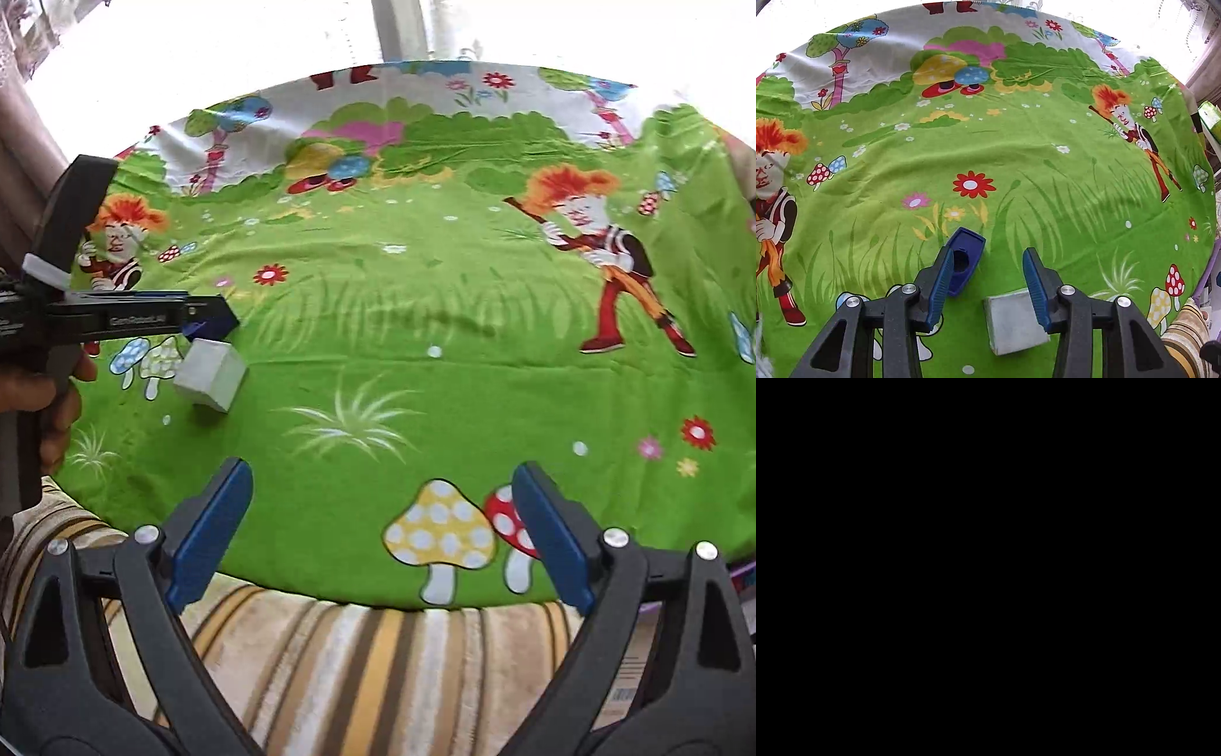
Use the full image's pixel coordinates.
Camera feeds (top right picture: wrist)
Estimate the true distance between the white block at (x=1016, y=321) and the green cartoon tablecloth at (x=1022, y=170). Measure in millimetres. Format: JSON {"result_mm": 150}
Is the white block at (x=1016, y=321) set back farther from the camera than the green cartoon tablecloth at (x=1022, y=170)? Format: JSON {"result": false}
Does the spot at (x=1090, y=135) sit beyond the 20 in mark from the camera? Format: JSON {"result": false}
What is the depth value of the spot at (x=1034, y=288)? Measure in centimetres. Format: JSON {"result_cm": 8.5}
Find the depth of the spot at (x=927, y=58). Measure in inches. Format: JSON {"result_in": 10.2}
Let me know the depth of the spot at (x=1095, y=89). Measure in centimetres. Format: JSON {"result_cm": 32.0}
